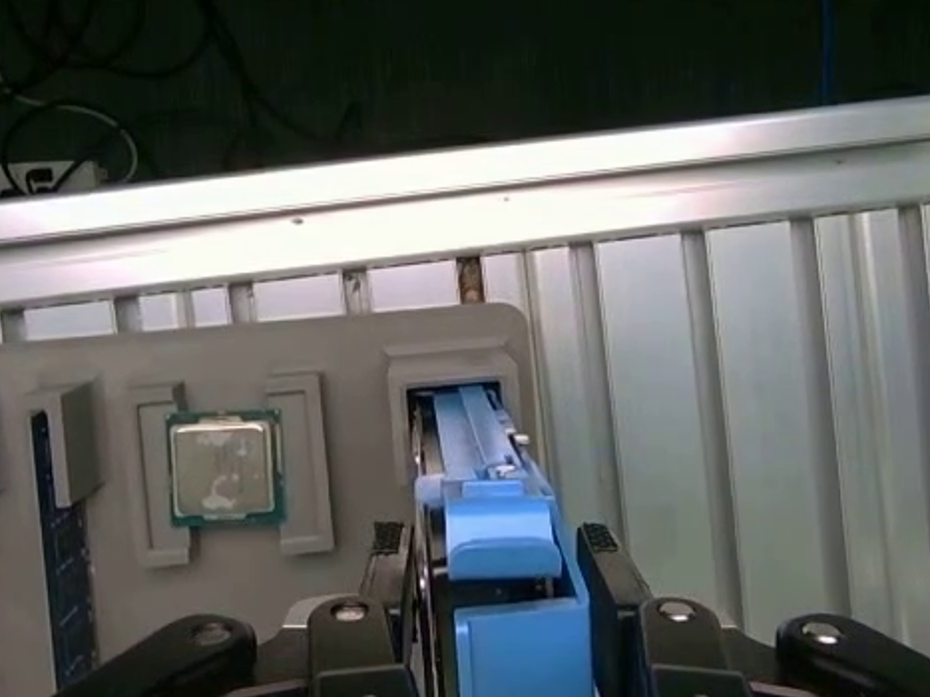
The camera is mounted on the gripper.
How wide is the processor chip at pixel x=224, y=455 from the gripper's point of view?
approximately 35 mm
